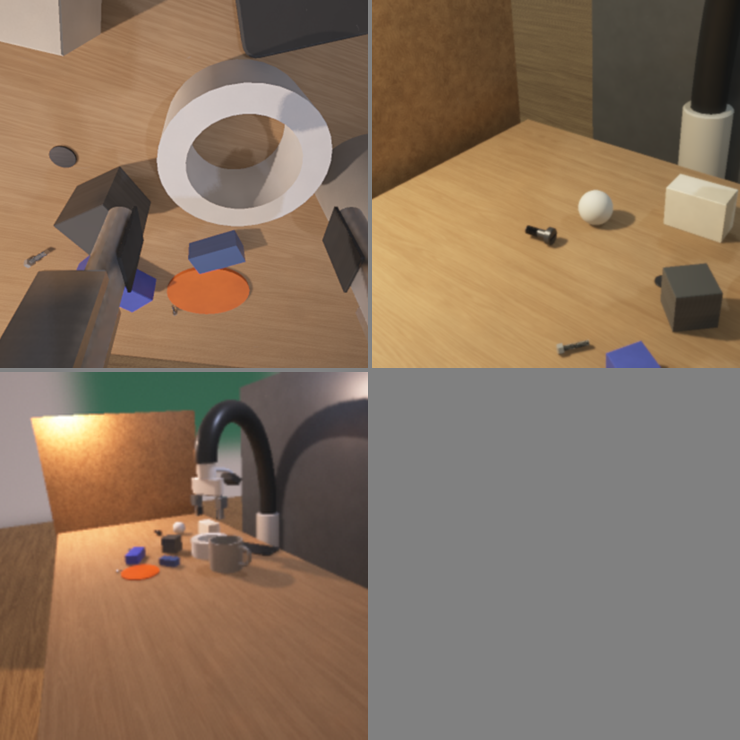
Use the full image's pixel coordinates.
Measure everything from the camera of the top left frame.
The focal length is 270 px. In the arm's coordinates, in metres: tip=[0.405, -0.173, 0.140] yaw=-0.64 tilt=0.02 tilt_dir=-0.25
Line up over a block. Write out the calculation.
Block: at (216, 251)
Where the gripper would land: (221, 116)
Error right in the picture ≈ -0.003 m
Error up in the picture ≈ -0.138 m
Picture right, in the arm's axes = (cos(yaw), sin(yaw)) = (cos(-0.64), sin(-0.64)) = (0.802, -0.597)
Picture up, in the arm's axes = (-sin(yaw), cos(yaw)) = (0.597, 0.802)
Move = error right × picture right + error up × picture up = -0.003 × (0.802, -0.597) + (-0.138) × (0.597, 0.802) = (-0.085, -0.109) m
Target = tip + move = (0.405, -0.173) + (-0.085, -0.109) = (0.320, -0.282) m
Distance to move = √((-0.085)² + (-0.109)²) = 0.138 m
Lined up before moving (within 0.02 m)? 0.138 ≥ 0.02, so no
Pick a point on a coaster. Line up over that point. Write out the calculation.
Coaster: at (208, 290)
Where the gripper would land: (221, 116)
Error right in the picture ≈ -0.011 m
Error up in the picture ≈ -0.234 m
Picture right, in the arm's axes = (cos(yaw), sin(yaw)) = (cos(-0.64), sin(-0.64)) = (0.802, -0.597)
Picture up, in the arm's axes = (-sin(yaw), cos(yaw)) = (0.597, 0.802)
Move = error right × picture right + error up × picture up = -0.011 × (0.802, -0.597) + (-0.234) × (0.597, 0.802) = (-0.149, -0.181) m
Target = tip + move = (0.405, -0.173) + (-0.149, -0.181) = (0.256, -0.354) m
Distance to move = √((-0.149)² + (-0.181)²) = 0.234 m
Lined up before moving (within 0.02 m)? 0.234 ≥ 0.02, so no
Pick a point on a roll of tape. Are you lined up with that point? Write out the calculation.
Roll of tape: at (255, 182)
Where the gripper would land: (221, 116)
Error right in the picture ≈ 0.027 m
Error up in the picture ≈ -0.048 m
Picture right, in the arm's axes = (cos(yaw), sin(yaw)) = (cos(-0.64), sin(-0.64)) = (0.802, -0.597)
Picture up, in the arm's axes = (-sin(yaw), cos(yaw)) = (0.597, 0.802)
Move = error right × picture right + error up × picture up = 0.027 × (0.802, -0.597) + (-0.048) × (0.597, 0.802) = (-0.007, -0.055) m
Target = tip + move = (0.405, -0.173) + (-0.007, -0.055) = (0.398, -0.228) m
Distance to move = √((-0.007)² + (-0.055)²) = 0.055 m
Lined up (within 0.02 m)? 0.055 ≥ 0.02, so no
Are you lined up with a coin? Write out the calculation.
Coin: at (63, 157)
Where the gripper would land: (221, 116)
Error right in the picture ≈ -0.131 m
Error up in the picture ≈ -0.035 m
Picture right, in the arm's axes = (cos(yaw), sin(yaw)) = (cos(-0.64), sin(-0.64)) = (0.802, -0.597)
Picture up, in the arm's axes = (-sin(yaw), cos(yaw)) = (0.597, 0.802)
Move = error right × picture right + error up × picture up = -0.131 × (0.802, -0.597) + (-0.035) × (0.597, 0.802) = (-0.126, 0.050) m
Target = tip + move = (0.405, -0.173) + (-0.126, 0.050) = (0.279, -0.123) m
Distance to move = √((-0.126)² + 0.050²) = 0.136 m
Lined up (within 0.02 m)? 0.136 ≥ 0.02, so no
